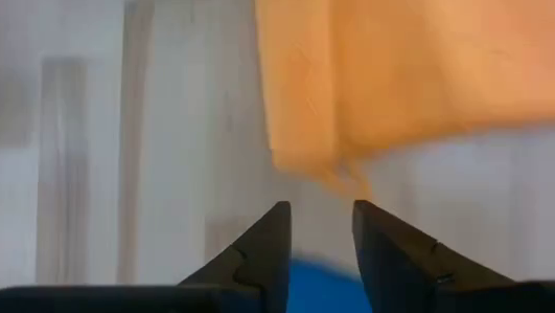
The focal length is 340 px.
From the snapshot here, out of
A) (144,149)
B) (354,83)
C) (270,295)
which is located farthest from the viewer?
(144,149)

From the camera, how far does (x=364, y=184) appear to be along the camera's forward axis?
13.4cm

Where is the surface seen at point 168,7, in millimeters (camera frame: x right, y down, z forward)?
(-49, -68, 155)

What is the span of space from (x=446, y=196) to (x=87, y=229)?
0.528ft

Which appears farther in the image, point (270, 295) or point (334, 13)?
point (334, 13)

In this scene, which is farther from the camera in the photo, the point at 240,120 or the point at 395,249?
the point at 240,120

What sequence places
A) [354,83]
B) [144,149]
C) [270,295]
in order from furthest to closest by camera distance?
1. [144,149]
2. [354,83]
3. [270,295]

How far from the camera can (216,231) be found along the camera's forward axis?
0.484 ft

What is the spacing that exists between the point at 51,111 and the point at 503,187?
20.2 cm

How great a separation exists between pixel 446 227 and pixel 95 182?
156 millimetres

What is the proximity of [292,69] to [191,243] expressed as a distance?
8.6 centimetres

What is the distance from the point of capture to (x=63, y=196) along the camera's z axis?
166 mm

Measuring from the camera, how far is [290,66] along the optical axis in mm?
133

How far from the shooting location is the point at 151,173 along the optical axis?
0.157 m

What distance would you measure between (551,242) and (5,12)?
0.868ft

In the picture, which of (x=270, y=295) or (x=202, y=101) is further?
(x=202, y=101)

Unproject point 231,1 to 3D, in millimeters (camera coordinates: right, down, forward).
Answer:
(-20, -68, 149)

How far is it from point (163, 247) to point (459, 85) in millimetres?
140

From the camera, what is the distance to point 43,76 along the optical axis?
16.6 centimetres

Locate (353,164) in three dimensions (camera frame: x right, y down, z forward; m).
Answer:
(0.031, 0.003, 0.134)

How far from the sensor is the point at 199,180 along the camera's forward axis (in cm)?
15.1

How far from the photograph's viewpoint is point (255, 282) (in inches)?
2.31

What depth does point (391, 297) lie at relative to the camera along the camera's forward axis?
0.246 feet
